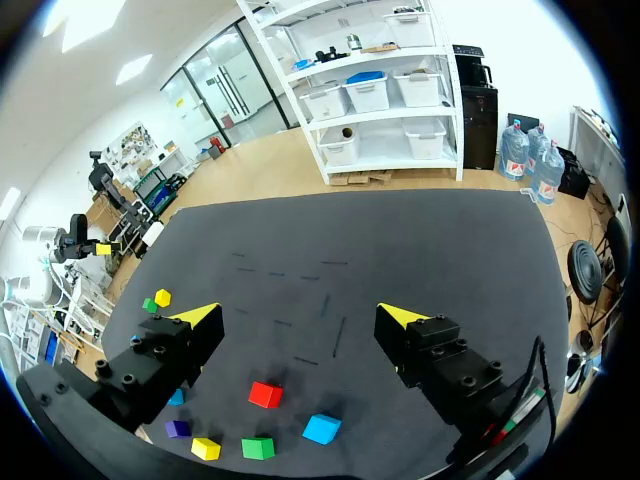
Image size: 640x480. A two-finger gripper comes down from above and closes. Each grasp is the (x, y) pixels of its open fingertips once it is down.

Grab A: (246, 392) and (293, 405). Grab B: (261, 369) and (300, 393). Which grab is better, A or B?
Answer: A

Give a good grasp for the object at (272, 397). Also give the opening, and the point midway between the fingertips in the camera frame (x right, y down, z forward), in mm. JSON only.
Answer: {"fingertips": [[259, 409], [277, 378]], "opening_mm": 55, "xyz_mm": [-51, 216, 219]}

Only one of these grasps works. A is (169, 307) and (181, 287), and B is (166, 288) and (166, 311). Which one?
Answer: B

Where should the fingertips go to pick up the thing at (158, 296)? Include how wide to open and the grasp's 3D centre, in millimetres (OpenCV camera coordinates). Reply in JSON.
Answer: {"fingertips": [[160, 310], [171, 290]], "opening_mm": 63, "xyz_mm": [-355, 169, 428]}

